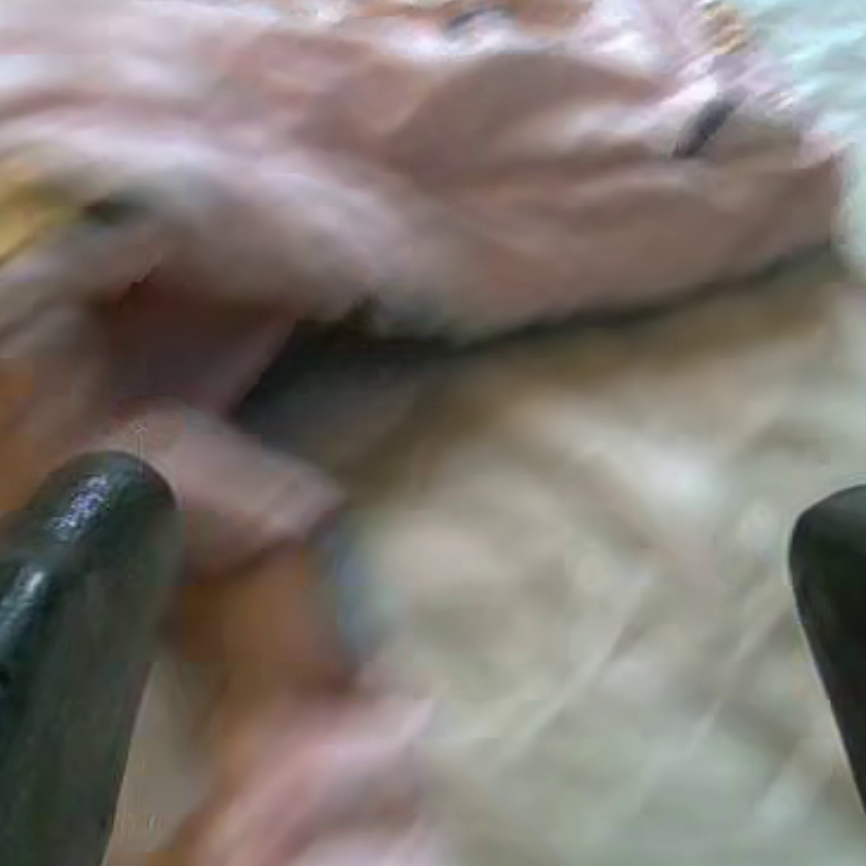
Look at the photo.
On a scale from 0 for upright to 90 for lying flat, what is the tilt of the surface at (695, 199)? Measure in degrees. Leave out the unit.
38
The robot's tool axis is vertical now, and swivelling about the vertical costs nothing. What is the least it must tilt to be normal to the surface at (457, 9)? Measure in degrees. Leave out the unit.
5
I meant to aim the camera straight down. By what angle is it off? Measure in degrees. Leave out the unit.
49
